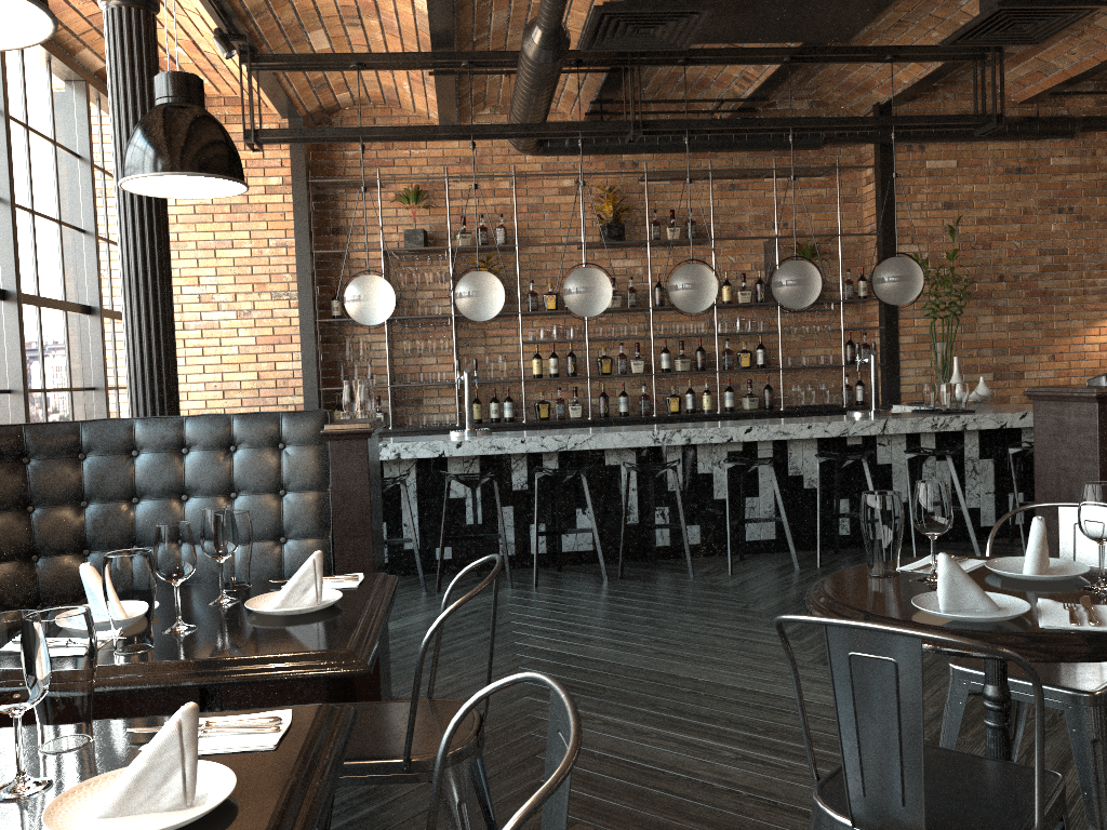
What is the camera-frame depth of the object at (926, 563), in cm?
247.3
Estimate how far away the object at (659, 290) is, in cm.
839.4
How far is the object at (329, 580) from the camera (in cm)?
261.1
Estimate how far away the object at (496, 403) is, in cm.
833.0
